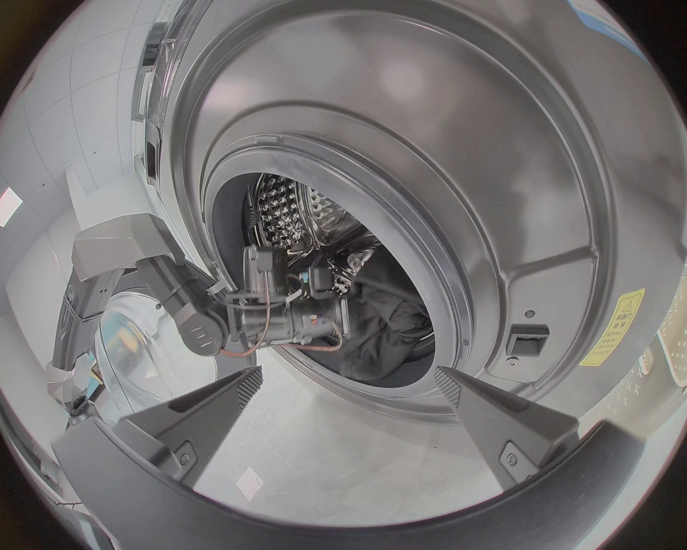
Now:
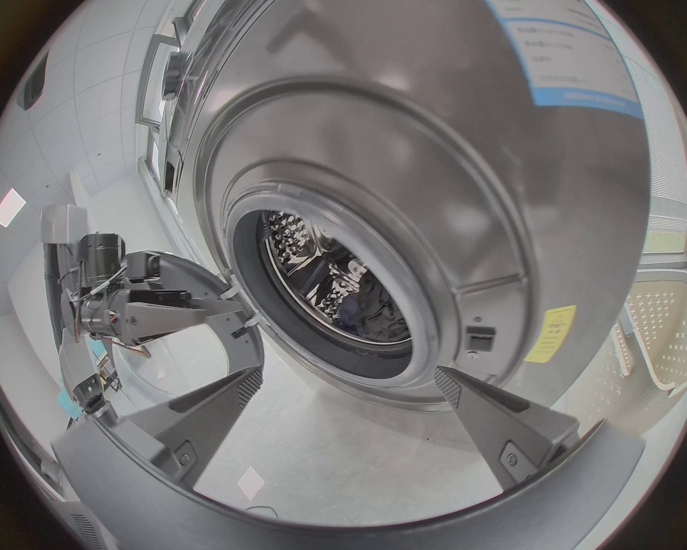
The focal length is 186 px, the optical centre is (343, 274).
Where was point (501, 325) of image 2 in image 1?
[557, 319]
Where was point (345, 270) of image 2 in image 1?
[344, 264]
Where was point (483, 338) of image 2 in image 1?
[532, 339]
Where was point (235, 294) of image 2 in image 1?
[221, 289]
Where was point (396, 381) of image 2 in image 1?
[408, 391]
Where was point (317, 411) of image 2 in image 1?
[315, 415]
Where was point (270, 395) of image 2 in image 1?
[266, 397]
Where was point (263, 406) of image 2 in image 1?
[258, 409]
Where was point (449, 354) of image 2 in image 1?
[480, 360]
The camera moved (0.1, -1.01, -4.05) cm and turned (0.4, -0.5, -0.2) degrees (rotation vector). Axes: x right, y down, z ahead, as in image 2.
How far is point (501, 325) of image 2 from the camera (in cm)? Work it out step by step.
Match in image 1: (557, 319)
Lens distortion: too large to triangulate
Depth by eye ≈ 9.4 cm
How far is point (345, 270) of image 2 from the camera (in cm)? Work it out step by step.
Match in image 1: (344, 264)
Lens distortion: small
With the camera's turn undone = (344, 264) rotated by (-0.4, 0.5, 0.2) degrees = (346, 265)
Disparity in y = 265 - 270 = -5 px, too small to triangulate
Depth by eye ≈ 59.6 cm
